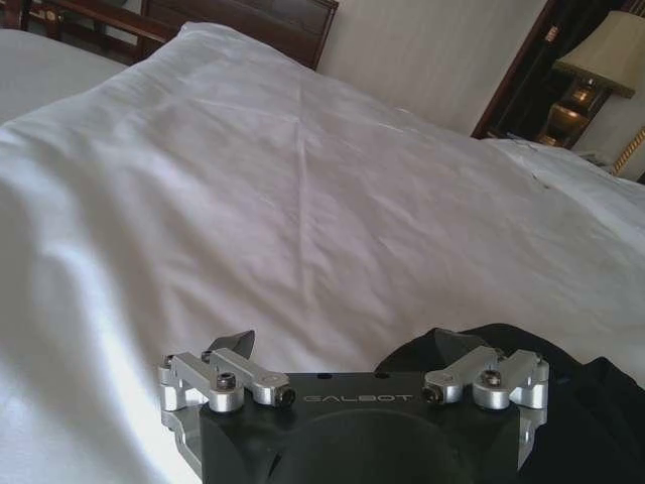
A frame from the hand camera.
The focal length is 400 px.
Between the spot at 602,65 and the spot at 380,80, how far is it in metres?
1.64
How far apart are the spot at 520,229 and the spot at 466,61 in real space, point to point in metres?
3.10
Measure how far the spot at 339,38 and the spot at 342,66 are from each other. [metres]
0.20
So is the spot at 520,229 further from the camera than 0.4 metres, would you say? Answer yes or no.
Yes
